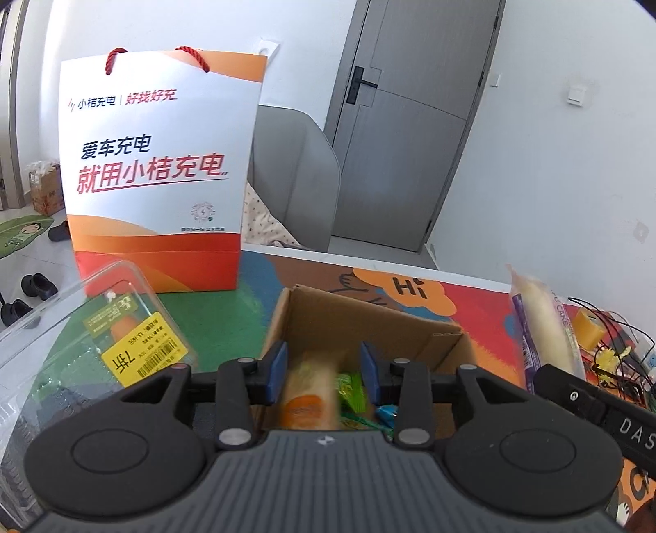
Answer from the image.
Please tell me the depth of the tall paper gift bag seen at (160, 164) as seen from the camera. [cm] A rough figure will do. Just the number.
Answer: 24
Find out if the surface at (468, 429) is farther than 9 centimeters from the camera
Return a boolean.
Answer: false
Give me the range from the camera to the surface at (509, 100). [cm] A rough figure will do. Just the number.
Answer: 119
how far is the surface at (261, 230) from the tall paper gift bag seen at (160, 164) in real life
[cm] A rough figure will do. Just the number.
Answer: 55
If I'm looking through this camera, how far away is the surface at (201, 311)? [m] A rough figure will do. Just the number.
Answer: 0.32
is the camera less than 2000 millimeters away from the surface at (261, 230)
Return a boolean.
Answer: true
